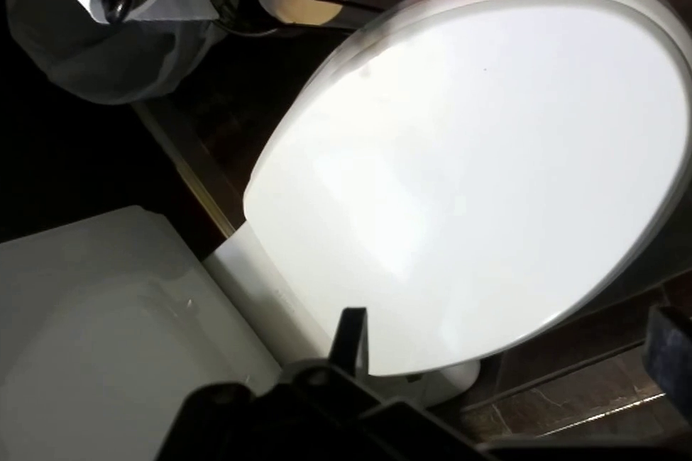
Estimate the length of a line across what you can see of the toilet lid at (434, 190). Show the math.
Actual size ≈ 43.5 cm
Opposite edges: (288, 283), (672, 42)
Apparent size = √((672 - 288)² + (283 - 42)²) = 453 px
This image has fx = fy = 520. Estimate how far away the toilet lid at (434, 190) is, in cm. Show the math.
Depth = focal length · actual size / apparent size = 520 · 43.5 / 453 = 49.9 cm
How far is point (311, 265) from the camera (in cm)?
56.9
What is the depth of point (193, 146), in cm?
102.3
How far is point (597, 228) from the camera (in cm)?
47.9
